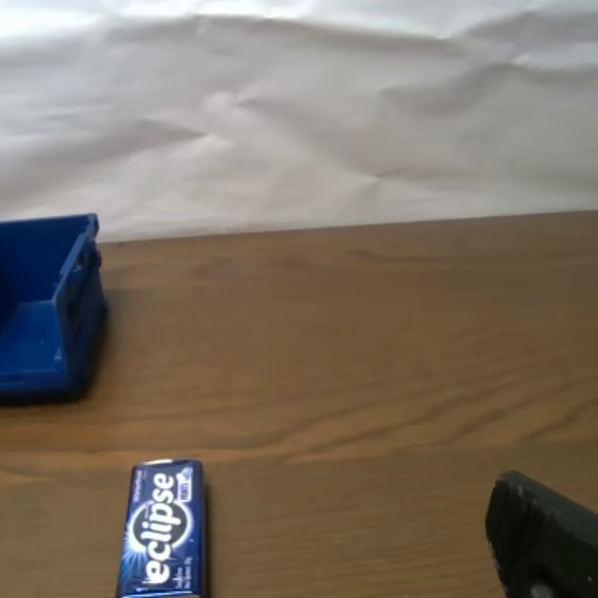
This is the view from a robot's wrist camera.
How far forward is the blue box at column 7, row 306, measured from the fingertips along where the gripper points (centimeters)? 35 cm
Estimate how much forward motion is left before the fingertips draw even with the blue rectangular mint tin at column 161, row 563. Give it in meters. 0.09 m
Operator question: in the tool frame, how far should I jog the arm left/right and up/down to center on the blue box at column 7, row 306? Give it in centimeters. 21 cm to the left; 16 cm down
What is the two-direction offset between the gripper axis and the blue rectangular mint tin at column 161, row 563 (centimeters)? 3 cm to the left; 15 cm down
